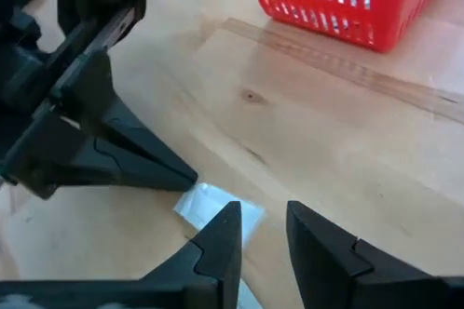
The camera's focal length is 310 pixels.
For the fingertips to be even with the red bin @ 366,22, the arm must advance 7 cm.
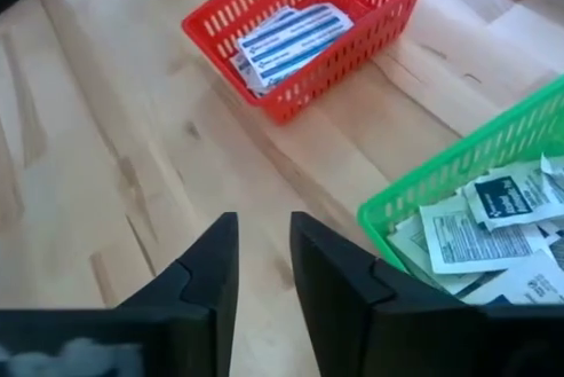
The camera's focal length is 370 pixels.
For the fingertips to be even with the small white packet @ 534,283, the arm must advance 4 cm.
